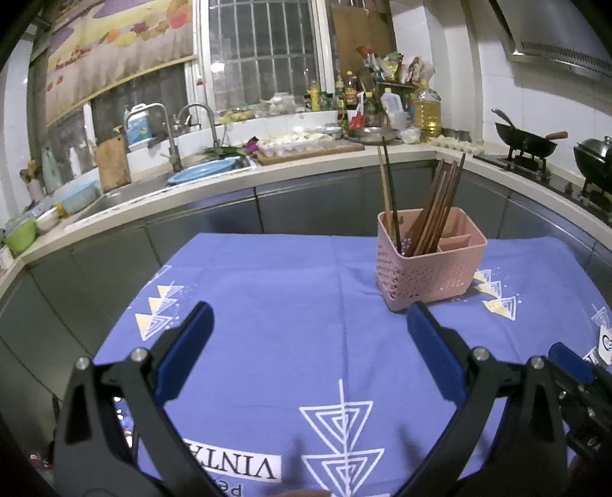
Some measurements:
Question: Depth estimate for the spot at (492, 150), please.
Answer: 86.4 centimetres.

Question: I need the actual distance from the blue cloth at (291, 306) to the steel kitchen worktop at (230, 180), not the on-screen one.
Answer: 45.5 centimetres.

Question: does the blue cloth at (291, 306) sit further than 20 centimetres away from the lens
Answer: Yes.

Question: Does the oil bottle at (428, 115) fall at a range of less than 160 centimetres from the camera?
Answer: Yes.

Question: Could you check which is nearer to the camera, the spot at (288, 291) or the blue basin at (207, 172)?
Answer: The spot at (288, 291).

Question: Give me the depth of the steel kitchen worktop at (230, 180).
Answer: 64.7 centimetres.

